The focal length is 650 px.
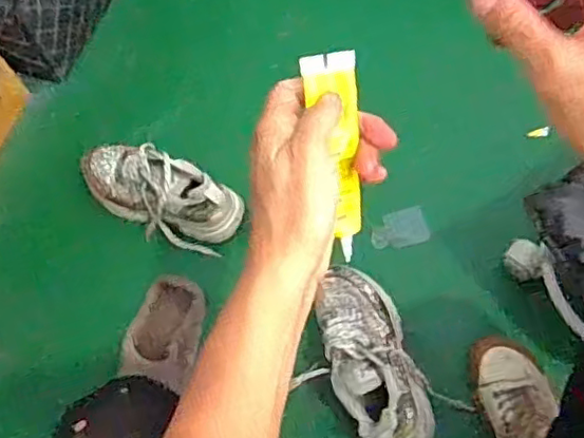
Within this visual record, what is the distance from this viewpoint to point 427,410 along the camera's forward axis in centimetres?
83.1

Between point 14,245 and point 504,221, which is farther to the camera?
point 14,245

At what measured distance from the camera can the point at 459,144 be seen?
938 millimetres

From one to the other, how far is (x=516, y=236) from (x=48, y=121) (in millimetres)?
825

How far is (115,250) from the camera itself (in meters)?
1.32

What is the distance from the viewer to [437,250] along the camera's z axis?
3.216 feet

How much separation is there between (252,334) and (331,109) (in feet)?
0.45

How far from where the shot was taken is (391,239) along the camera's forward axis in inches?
39.45

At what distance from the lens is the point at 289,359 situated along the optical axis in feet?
1.23

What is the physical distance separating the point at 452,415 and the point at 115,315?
0.75 m

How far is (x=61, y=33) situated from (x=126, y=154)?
0.27 meters

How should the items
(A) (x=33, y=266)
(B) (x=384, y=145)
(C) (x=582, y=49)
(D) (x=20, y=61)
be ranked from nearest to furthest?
(C) (x=582, y=49) < (B) (x=384, y=145) < (D) (x=20, y=61) < (A) (x=33, y=266)

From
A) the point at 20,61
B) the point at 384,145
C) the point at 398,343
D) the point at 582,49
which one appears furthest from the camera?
the point at 20,61

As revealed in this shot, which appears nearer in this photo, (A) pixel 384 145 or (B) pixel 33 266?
(A) pixel 384 145

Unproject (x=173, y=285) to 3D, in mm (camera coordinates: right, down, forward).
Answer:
(-175, 98, 965)

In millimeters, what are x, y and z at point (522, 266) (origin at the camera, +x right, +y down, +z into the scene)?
(314, 65, 881)

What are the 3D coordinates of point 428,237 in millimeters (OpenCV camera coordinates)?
(207, 29, 983)

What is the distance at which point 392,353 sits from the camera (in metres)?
0.82

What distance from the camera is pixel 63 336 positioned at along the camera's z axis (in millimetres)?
1272

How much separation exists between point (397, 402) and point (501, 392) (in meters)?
0.14

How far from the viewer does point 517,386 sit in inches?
31.81

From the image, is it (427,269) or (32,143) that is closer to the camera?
(427,269)

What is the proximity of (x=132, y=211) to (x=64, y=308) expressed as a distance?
0.36m
